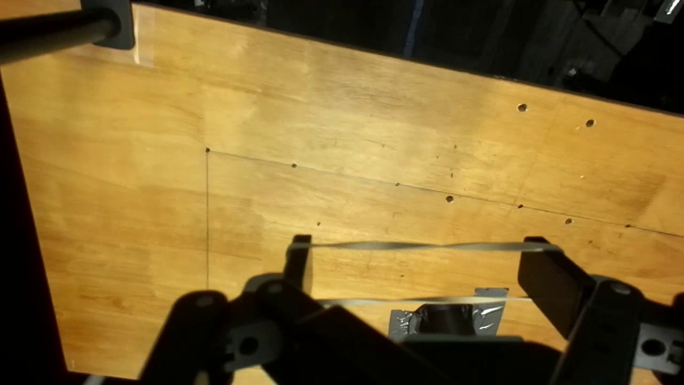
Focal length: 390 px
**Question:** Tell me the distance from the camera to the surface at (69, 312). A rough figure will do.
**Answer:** Around 61 centimeters.

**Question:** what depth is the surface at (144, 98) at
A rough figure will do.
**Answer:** 44 centimeters, roughly.

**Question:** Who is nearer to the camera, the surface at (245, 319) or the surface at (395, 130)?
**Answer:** The surface at (245, 319), I think.

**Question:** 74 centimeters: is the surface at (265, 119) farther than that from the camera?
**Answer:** no

